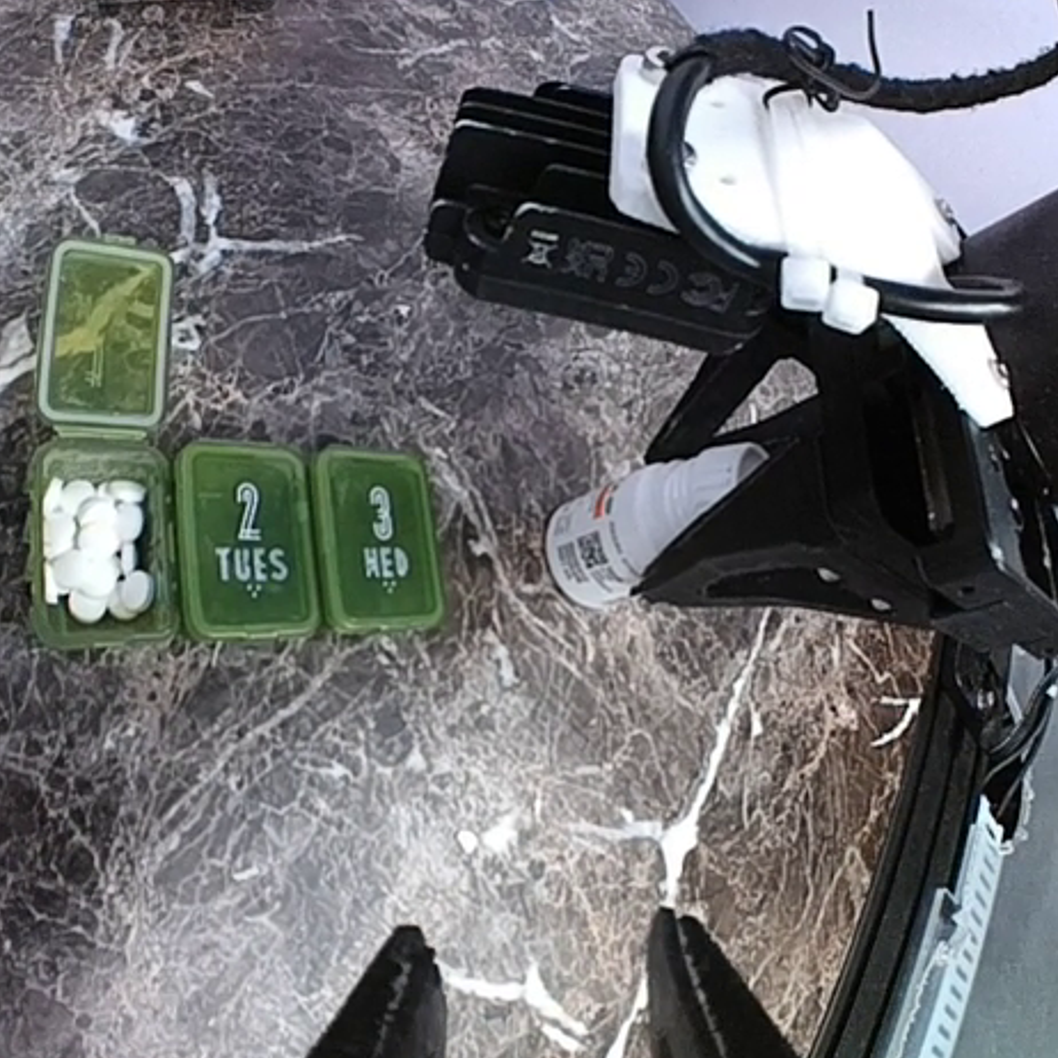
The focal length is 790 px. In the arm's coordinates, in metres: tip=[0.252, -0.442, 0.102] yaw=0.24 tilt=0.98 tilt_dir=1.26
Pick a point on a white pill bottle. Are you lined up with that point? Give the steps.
White pill bottle: pixel (608, 534)
Going straight down, the gripper lands at: (304, 898)
Offset right in the image ≈ 0.067 m
Offset up in the image ≈ 0.092 m
Image right, in the arm's axes = (cos(yaw), sin(yaw)) = (cos(0.24), sin(0.24)) = (0.971, 0.238)
Image up, in the arm's axes = (-sin(yaw), cos(yaw)) = (-0.238, 0.971)
Move = offset right × image right + offset up × image up = 0.067 × (0.971, 0.238) + 0.092 × (-0.238, 0.971) = (0.043, 0.105) m
Target = tip + move = (0.252, -0.442) + (0.043, 0.105) = (0.295, -0.337) m
Distance to move = √(0.043² + 0.105²) = 0.113 m
Lined up (within 0.02 m)? 0.113 ≥ 0.02, so no
